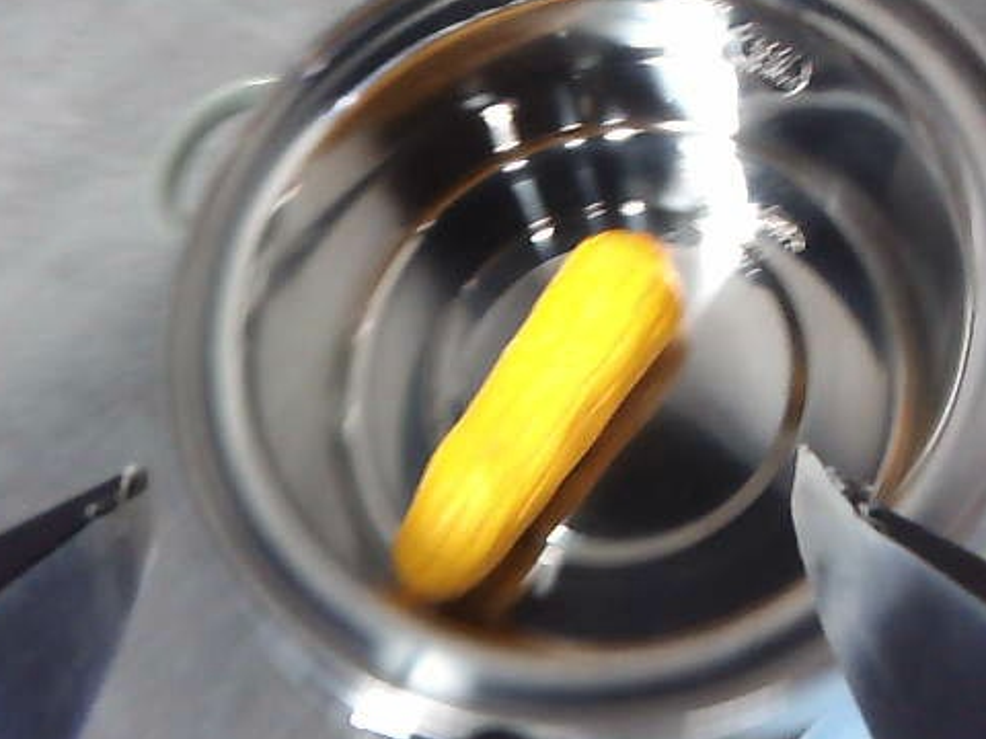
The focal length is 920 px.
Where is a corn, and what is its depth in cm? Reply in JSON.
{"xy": [600, 323], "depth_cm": 28.2}
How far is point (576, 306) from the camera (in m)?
0.286
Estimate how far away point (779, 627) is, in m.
0.197
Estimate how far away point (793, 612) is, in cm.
19.8
